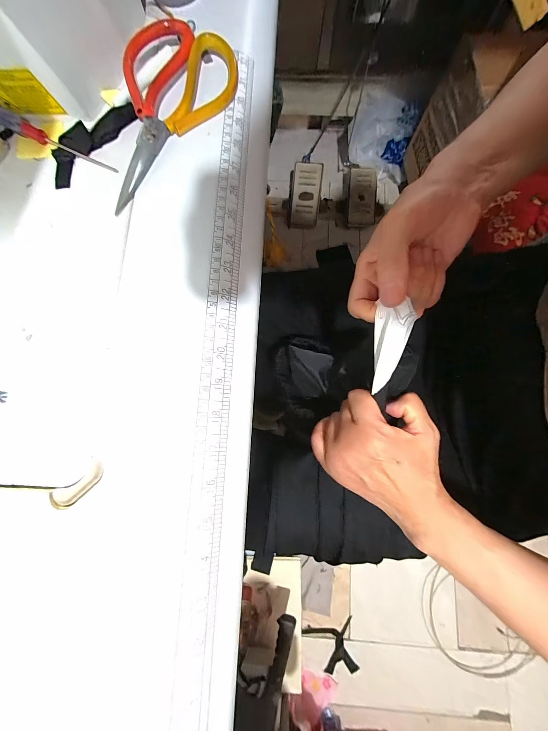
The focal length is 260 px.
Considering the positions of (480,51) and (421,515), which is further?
(480,51)

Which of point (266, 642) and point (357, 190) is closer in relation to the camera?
point (266, 642)

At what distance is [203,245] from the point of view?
22.7 centimetres

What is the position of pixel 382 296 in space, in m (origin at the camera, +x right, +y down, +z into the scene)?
(0.082, -0.052, 0.200)

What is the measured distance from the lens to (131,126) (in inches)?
9.80

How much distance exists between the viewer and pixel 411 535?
0.247 metres

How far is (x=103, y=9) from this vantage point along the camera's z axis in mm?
223

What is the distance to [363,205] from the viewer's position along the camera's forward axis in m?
1.062

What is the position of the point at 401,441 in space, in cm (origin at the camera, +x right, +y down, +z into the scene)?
(11.4, 6.8, 23.8)

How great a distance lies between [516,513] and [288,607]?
0.621 meters

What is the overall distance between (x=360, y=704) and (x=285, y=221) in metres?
1.594

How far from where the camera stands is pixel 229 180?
241 millimetres

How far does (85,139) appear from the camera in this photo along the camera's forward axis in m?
0.244

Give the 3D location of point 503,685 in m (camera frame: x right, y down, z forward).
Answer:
(0.638, 0.892, 0.736)

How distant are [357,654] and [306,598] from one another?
20.1 cm

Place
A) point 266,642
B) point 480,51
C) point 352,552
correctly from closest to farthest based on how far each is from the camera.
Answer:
point 352,552
point 266,642
point 480,51

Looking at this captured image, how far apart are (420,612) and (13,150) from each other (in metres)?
1.312

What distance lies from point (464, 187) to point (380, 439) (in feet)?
0.710

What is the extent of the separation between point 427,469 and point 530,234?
743mm

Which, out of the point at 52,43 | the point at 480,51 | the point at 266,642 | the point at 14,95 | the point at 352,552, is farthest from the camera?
the point at 480,51

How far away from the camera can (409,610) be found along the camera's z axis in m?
0.811

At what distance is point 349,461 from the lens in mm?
250

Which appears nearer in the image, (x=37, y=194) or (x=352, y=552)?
(x=37, y=194)
